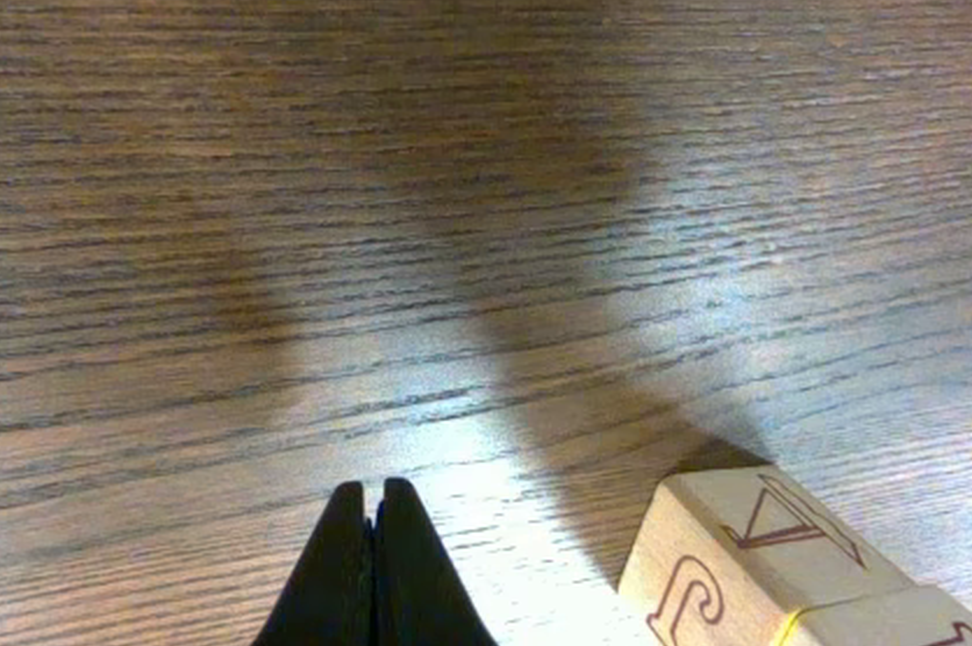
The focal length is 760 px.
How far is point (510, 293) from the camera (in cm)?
10.9
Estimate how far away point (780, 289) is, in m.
0.126
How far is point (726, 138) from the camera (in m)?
0.109
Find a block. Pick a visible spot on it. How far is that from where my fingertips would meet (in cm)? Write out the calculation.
Where the fingertips would meet: pixel (375, 520), depth ≈ 9.5 cm
Block: pixel (747, 556), depth ≈ 12.0 cm
Forward = object depth - fingertip depth = 12.0 - 9.5 = 2.5 cm
Right of the fingertips ≈ 5.9 cm
Down from the fingertips ≈ 1.5 cm
Total distance = √(forward² + right² + down²) = √(2.5² + 5.9² + 1.5²) = 6.6 cm
